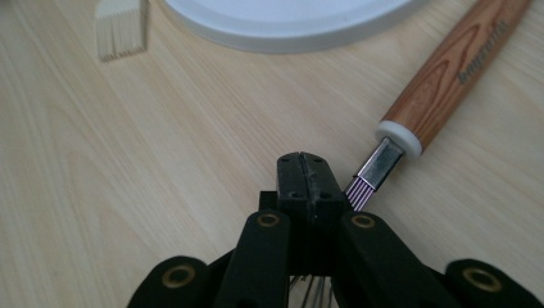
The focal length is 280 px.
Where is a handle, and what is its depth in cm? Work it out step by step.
Position in the image: (418, 114)
Edges: (433, 52), (473, 83)
Span in the image = √((473 − 433)² + (83 − 52)²) = 51 px
Actual span ≈ 2.1 cm
Depth = focal length × actual span / span in the image = 280 × 2.1 / 51 = 11.5 cm
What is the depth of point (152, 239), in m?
0.129
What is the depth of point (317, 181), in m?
0.083
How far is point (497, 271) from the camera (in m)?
0.057
